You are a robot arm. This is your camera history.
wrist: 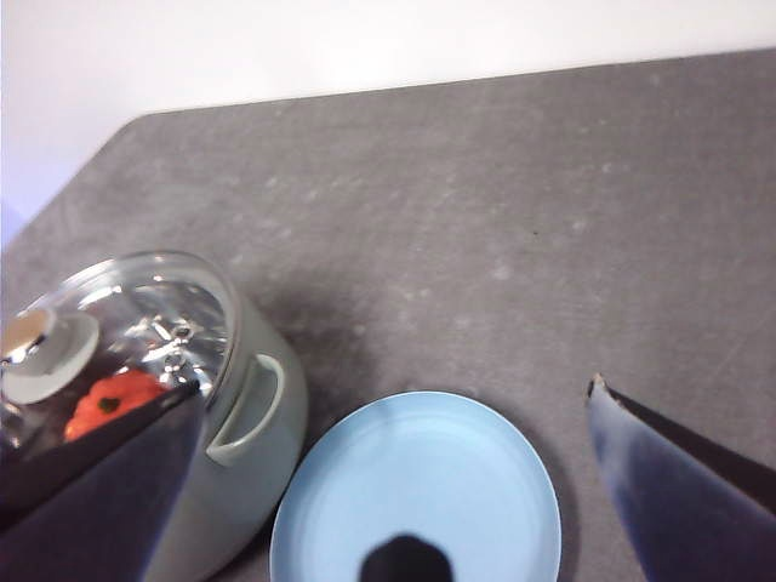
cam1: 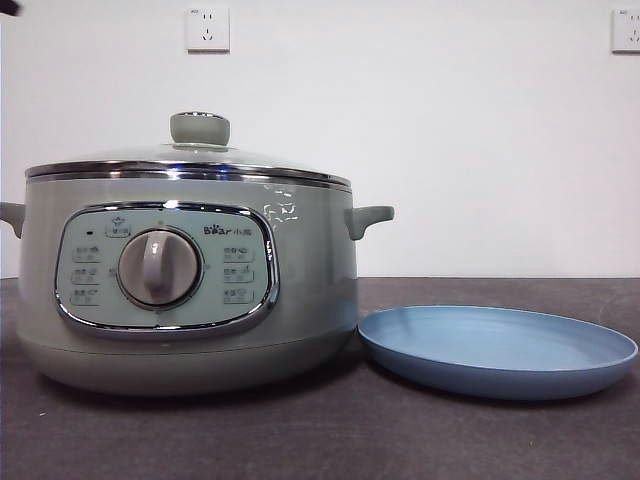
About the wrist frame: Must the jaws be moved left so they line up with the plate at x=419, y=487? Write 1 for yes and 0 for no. 0
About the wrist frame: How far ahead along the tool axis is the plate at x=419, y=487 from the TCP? about 0.21 m
